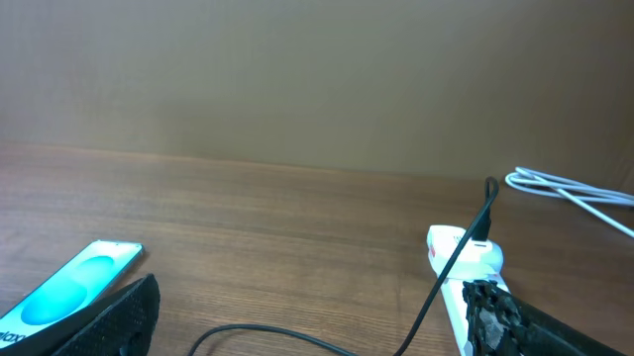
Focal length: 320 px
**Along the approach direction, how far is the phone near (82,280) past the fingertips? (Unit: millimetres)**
186 millimetres

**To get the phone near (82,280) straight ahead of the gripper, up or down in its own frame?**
down

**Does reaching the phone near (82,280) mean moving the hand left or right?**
left

